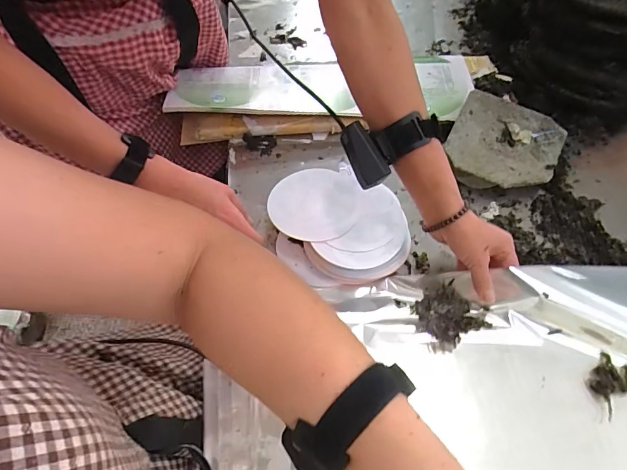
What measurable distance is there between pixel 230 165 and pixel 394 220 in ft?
0.853

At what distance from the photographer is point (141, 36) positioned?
47.5cm

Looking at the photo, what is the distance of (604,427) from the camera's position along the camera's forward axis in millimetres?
412

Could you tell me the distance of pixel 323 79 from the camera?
0.720 m

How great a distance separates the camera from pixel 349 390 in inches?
8.64

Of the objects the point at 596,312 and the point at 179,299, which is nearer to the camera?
the point at 179,299

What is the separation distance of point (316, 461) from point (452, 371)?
0.841ft

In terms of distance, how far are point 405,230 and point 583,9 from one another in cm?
40.4

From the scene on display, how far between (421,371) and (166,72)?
500mm

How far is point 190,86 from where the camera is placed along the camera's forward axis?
62.5cm

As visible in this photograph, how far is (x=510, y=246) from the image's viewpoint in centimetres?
43.8

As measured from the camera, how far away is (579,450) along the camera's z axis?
1.326 feet

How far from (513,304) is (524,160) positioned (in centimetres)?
22.4

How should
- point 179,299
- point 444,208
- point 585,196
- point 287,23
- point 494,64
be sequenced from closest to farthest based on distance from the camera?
point 179,299 → point 444,208 → point 585,196 → point 494,64 → point 287,23

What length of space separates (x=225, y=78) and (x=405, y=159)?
14.69 inches

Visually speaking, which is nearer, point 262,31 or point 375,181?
point 375,181

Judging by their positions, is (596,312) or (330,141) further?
(330,141)

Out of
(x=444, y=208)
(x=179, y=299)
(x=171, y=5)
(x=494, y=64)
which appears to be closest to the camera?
(x=179, y=299)

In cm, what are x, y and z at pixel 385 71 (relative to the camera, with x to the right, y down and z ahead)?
(7.9, -17.7, 43.7)

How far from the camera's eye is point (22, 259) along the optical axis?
180 mm

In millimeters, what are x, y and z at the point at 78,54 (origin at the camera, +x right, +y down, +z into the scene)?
(-263, -203, 451)

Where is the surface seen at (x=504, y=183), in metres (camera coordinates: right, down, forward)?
(0.264, -0.071, 0.557)

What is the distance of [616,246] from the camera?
526mm
